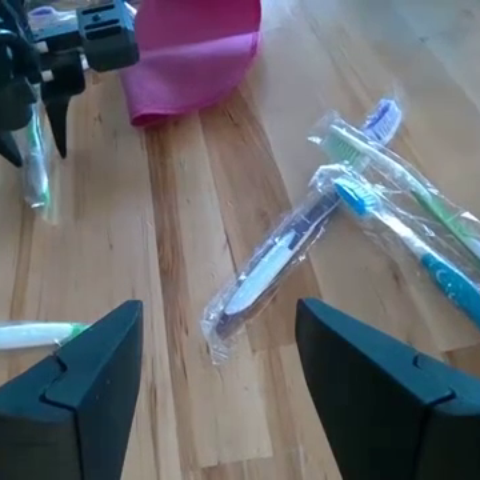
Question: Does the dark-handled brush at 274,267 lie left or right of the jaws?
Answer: right

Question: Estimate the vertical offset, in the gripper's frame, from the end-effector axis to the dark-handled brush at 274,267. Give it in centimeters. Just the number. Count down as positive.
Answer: 4.4

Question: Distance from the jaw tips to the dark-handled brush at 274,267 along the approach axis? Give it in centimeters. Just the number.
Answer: 12.5

